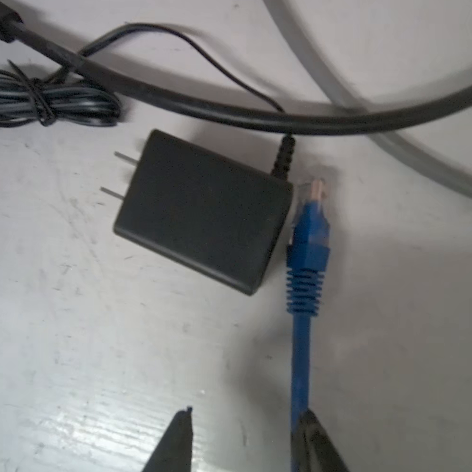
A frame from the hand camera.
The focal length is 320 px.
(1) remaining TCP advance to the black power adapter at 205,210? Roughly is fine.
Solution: about 3cm
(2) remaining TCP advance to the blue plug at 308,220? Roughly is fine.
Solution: about 4cm
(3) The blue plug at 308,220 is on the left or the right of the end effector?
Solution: right
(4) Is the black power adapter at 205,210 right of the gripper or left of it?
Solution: left
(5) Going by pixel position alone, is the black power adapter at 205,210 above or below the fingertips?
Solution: above
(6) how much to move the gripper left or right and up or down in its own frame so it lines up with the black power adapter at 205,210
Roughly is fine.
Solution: left 1cm / up 5cm
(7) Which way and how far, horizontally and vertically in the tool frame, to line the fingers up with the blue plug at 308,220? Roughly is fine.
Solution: right 2cm / up 5cm
